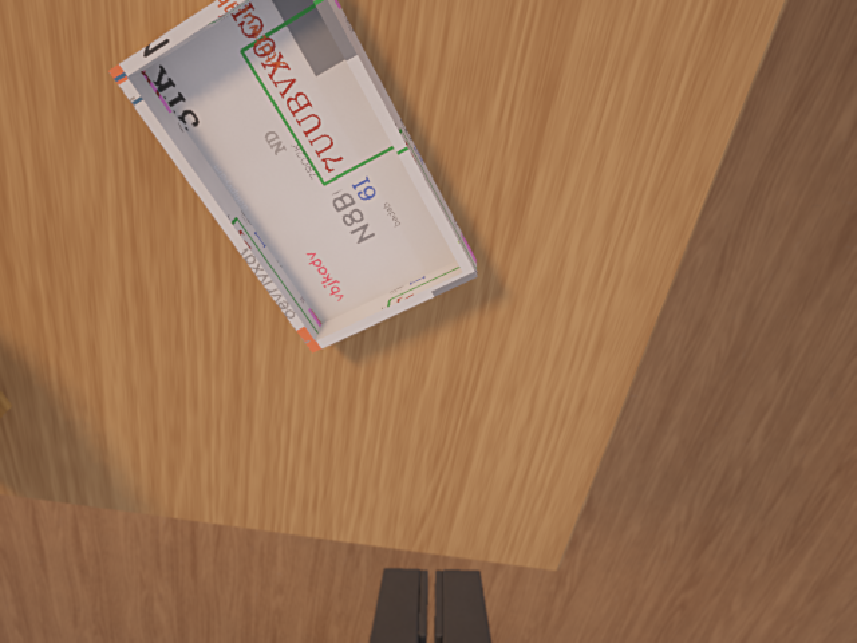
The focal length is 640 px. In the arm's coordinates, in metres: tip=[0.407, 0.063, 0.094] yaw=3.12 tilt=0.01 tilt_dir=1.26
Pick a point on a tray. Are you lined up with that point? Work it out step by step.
Tray: at (300, 161)
Spot straight below the gripper: (438, 284)
Gap right in the image ≈ -0.053 m
Gap up in the image ≈ 0.043 m
Image right, in the arm's axes = (cos(yaw), sin(yaw)) = (cos(3.12), sin(3.12)) = (-1.000, 0.022)
Image up, in the arm's axes = (-sin(yaw), cos(yaw)) = (-0.022, -1.000)
Move = gap right × image right + gap up × image up = -0.053 × (-1.000, 0.022) + 0.043 × (-0.022, -1.000) = (0.052, -0.044) m
New position = tip + move = (0.407, 0.063) + (0.052, -0.044) = (0.459, 0.019) m
Length of the move = √(0.052² + (-0.044)²) = 0.068 m
Lined up (within 0.02 m)? 0.068 ≥ 0.02, so no
